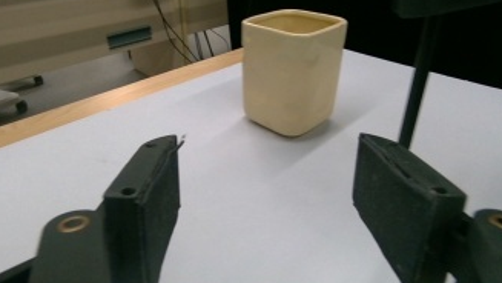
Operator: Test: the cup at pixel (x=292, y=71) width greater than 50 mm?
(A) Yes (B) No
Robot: (A)
